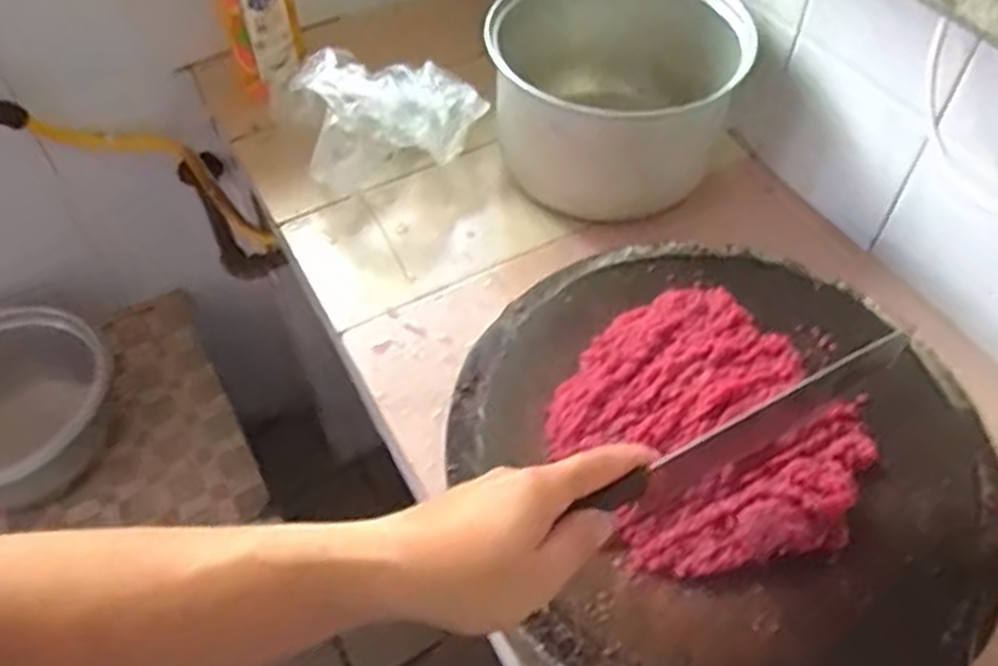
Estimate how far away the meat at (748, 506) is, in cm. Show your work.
Endpoints: (546, 445), (877, 445)
Actual size ≈ 23.1 cm
Size in the image = 877 - 546 = 331 px
Focal length ≈ 820 px
Distance = focal length × actual size / size in the image = 820 × 23.1 / 331 = 57.2 cm
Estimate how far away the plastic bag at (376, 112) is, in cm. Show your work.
Endpoints: (292, 92), (478, 92)
Actual size ≈ 18.2 cm
Size in the image = 478 - 292 = 186 px
Distance = focal length × actual size / size in the image = 820 × 18.2 / 186 = 80.2 cm
